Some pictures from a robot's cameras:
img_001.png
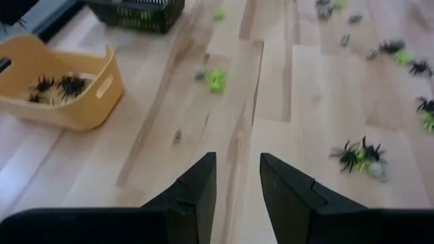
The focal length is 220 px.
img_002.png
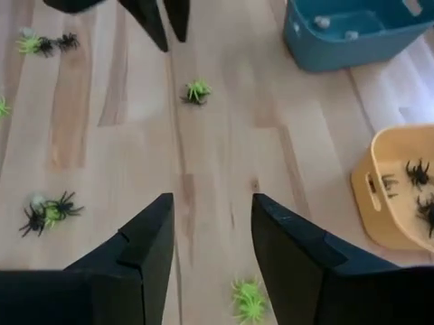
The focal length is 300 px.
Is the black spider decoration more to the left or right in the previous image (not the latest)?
left
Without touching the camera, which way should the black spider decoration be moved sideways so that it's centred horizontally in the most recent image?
left
